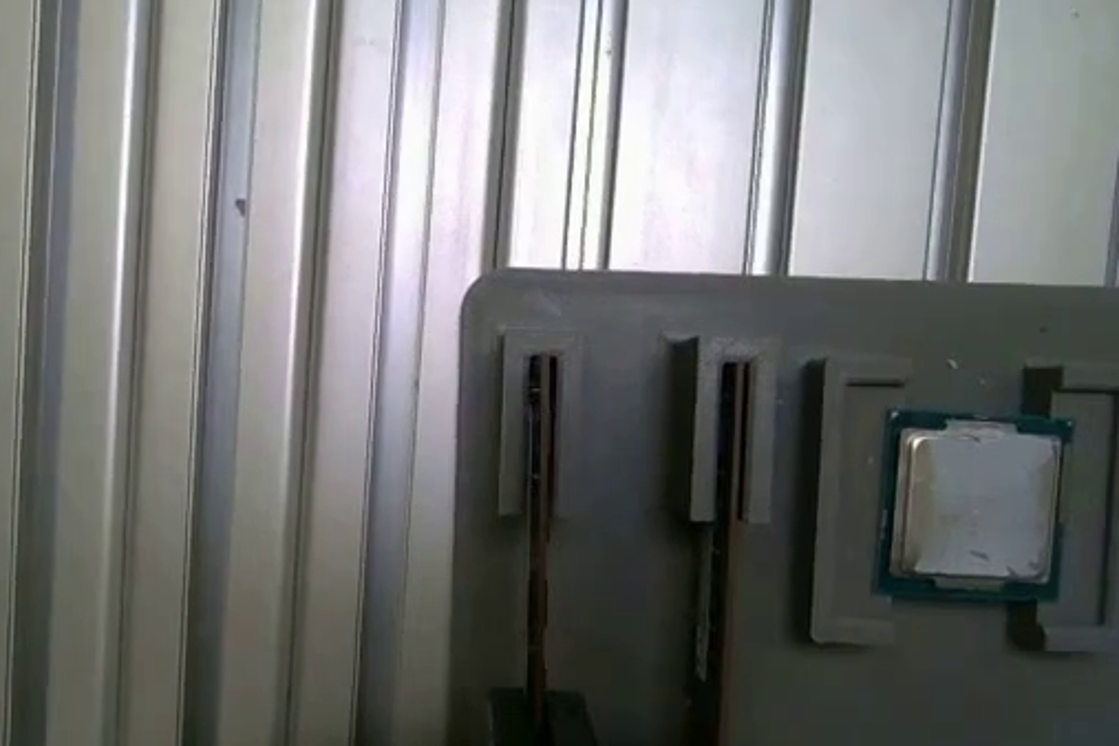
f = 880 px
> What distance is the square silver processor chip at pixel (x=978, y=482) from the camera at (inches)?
Estimated at 6.7in.
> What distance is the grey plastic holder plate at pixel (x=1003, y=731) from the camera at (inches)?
Estimated at 7.2in.
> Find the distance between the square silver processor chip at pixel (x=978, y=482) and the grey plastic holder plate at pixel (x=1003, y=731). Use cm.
Looks like 5.7cm.
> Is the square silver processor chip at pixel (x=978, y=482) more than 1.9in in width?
No.
